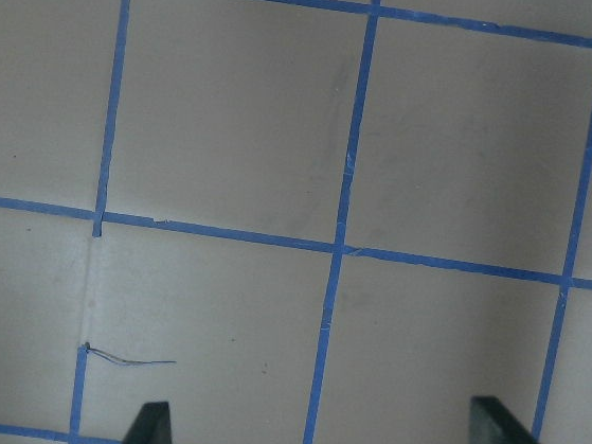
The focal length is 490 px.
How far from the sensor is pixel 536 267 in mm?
515

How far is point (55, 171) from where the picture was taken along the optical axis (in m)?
0.493

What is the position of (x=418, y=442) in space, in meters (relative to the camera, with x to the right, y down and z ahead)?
(0.130, 0.233, 0.521)

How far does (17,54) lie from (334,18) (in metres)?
0.318

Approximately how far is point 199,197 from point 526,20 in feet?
1.220

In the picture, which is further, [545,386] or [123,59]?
[545,386]

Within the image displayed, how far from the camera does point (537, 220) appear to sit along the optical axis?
1.681ft

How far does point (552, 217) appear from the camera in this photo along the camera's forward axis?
0.513 metres

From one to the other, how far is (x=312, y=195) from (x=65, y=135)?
0.257m

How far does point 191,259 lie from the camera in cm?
50.3

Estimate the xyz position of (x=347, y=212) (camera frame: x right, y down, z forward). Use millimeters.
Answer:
(53, -10, 505)

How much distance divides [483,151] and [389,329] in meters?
0.205

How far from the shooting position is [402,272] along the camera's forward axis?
0.511 m

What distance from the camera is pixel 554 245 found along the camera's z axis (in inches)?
20.24

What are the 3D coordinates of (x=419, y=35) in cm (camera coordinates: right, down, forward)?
(12.3, -18.5, 49.8)

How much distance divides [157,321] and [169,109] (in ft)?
0.712

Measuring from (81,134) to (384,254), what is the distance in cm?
33.2

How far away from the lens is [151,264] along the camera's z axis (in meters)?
0.501

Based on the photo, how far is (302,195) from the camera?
503 millimetres
